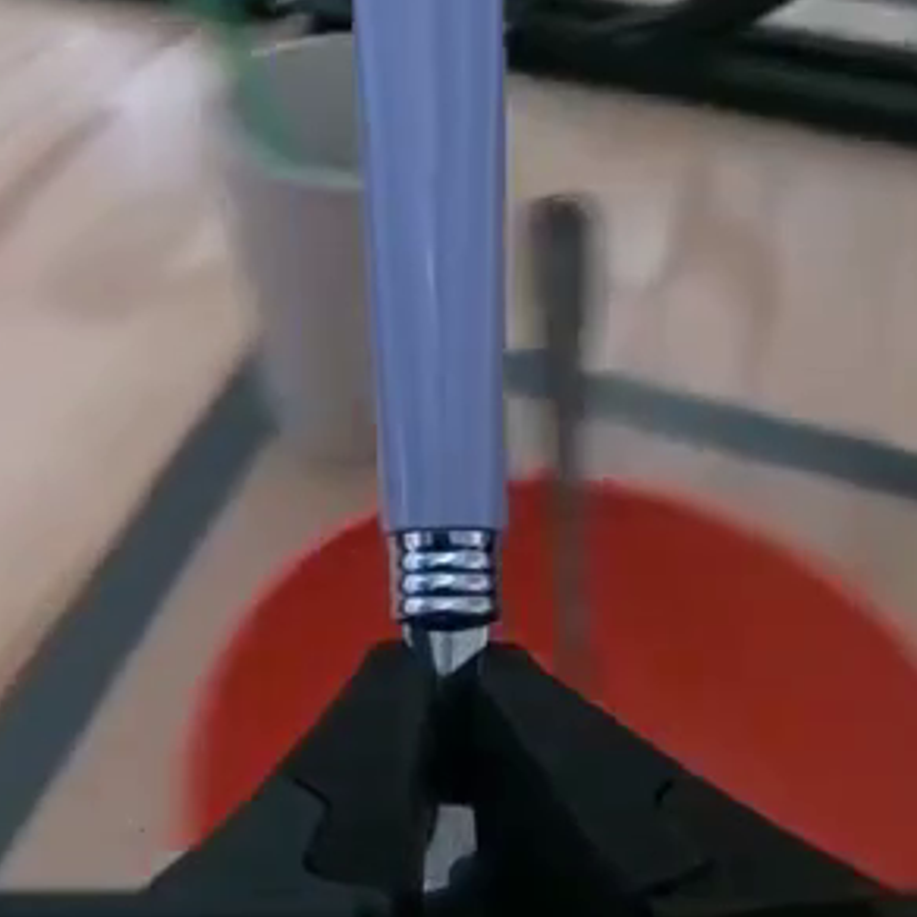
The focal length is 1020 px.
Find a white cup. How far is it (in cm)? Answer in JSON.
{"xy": [287, 230], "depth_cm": 26.7}
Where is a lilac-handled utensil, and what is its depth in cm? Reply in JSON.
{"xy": [428, 246], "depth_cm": 10.4}
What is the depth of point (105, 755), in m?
0.262
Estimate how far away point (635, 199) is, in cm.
45.2
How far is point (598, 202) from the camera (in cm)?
44.9
